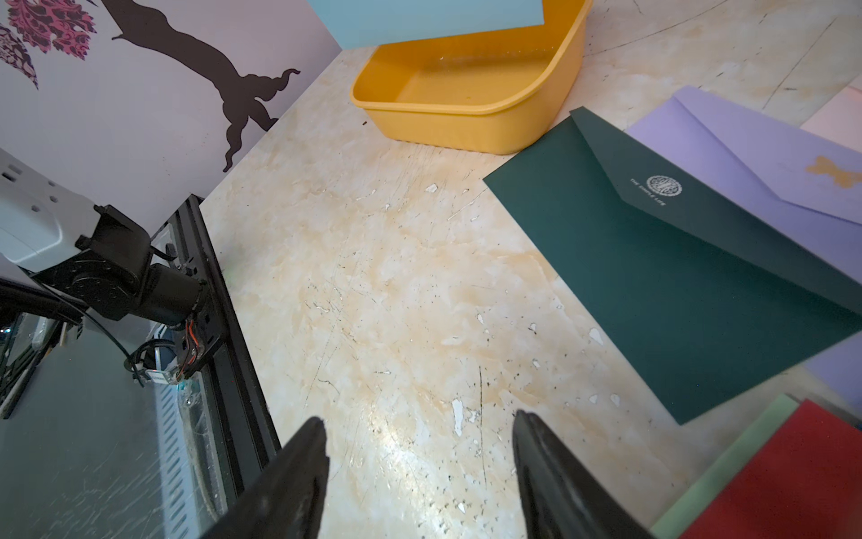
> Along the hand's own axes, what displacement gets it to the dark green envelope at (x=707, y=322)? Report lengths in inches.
6.5 inches to the right / 0.9 inches down / 3.2 inches forward
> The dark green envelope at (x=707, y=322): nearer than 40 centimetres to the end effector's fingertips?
Yes
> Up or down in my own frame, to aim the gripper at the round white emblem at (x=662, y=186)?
Up
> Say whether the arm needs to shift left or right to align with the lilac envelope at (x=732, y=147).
Right
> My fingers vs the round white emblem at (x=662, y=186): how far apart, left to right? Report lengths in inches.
6.6 inches to the right
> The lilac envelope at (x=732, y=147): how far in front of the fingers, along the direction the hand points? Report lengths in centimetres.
16.2 centimetres
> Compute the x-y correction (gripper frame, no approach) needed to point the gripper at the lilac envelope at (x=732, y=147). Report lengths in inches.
8.6 inches to the right / 2.3 inches up
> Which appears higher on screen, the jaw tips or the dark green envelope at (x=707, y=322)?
The dark green envelope at (x=707, y=322)
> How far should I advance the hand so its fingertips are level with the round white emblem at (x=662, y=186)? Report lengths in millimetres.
149 millimetres
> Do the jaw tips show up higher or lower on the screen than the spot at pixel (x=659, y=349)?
Lower
